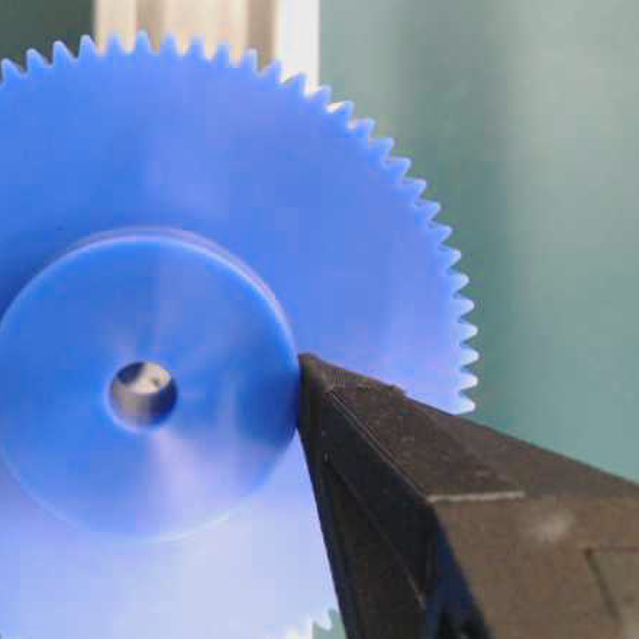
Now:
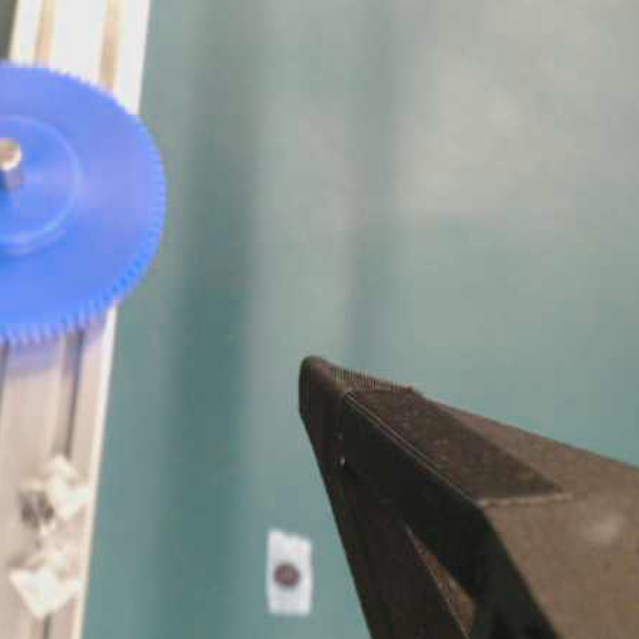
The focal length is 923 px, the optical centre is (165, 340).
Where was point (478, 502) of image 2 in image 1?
on the gripper
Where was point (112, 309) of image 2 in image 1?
hidden
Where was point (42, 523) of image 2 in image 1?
out of view
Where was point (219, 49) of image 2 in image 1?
out of view
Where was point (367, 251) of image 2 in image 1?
out of view
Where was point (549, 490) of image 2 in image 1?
on the gripper
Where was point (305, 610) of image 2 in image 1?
out of view
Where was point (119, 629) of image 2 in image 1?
out of view
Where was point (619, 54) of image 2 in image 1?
out of view
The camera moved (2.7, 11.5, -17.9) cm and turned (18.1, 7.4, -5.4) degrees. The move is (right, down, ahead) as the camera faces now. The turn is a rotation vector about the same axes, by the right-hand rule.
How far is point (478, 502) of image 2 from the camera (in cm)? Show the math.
In image 1: it moves with the camera, so can't triangulate
Depth ~ 9.8 cm
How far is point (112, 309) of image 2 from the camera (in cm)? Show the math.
In image 1: hidden, so can't triangulate
Depth ~ 37.9 cm
